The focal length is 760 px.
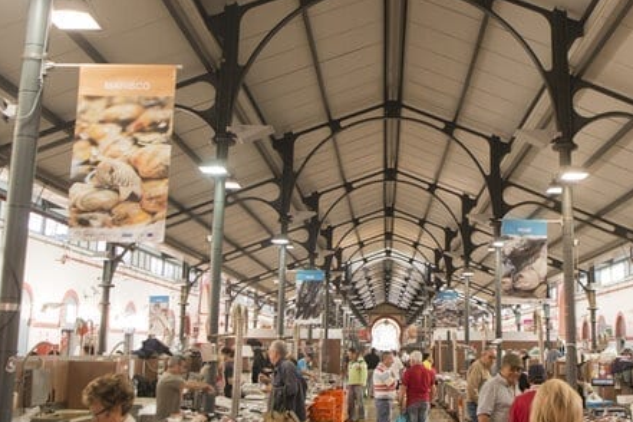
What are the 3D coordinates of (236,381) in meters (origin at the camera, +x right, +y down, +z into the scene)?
(-0.89, 1.92, 8.71)

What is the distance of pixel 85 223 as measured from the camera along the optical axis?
5.64m

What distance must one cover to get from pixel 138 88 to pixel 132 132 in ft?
1.09

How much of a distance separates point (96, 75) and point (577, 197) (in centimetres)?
1486

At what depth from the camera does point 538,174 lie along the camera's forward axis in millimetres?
17569

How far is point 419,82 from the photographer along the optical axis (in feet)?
50.8

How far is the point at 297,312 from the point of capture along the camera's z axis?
18.3m

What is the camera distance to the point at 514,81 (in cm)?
1315

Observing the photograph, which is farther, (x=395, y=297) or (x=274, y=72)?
(x=395, y=297)

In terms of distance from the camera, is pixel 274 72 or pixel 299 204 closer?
pixel 274 72

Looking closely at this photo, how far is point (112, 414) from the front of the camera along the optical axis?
3932 mm

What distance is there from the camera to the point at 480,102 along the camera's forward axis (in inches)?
582

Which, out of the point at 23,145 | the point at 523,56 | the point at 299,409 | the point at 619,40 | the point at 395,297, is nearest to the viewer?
the point at 23,145

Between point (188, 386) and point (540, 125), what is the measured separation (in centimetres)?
854

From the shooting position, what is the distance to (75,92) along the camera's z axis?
11521 mm

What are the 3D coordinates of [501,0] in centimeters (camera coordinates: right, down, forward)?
(273, -310, 1087)

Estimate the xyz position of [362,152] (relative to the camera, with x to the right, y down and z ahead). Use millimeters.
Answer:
(1269, -1590, 20565)

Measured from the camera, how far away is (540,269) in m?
13.1

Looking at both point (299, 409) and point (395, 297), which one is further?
point (395, 297)

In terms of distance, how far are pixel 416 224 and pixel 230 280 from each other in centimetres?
920

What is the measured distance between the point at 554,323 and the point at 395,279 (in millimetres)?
16977

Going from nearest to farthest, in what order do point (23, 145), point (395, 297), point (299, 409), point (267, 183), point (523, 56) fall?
point (23, 145)
point (299, 409)
point (523, 56)
point (267, 183)
point (395, 297)

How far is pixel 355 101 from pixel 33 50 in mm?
11981
